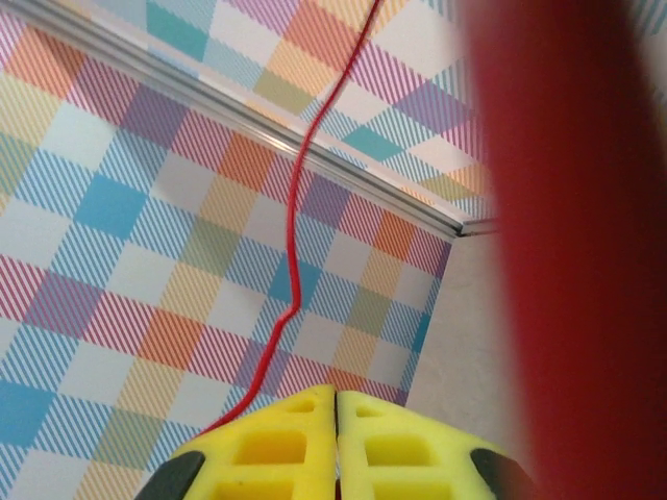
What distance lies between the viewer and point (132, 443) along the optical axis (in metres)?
0.68

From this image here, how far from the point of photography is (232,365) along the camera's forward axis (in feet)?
2.47

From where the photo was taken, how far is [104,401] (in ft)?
2.20

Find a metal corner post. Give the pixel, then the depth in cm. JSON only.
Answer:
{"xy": [261, 130], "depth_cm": 76.3}

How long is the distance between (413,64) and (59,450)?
2.531 ft

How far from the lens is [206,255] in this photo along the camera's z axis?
29.19 inches

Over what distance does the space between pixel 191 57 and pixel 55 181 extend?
296mm

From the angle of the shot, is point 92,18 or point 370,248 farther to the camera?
point 370,248

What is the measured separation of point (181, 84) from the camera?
0.71 meters

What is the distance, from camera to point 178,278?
0.72 m

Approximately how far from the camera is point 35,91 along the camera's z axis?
0.65m

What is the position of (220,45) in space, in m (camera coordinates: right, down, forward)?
(-0.158, -0.301, 0.593)

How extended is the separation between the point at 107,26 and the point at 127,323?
485 millimetres

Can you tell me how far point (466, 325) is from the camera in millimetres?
764

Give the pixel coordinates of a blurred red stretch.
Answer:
(568, 208)

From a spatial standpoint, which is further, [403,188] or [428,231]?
[428,231]

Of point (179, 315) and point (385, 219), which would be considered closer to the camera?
point (179, 315)

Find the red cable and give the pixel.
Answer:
(292, 260)

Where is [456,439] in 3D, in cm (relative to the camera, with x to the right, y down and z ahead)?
(2.1, 3.1, 6.7)

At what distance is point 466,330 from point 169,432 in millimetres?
560
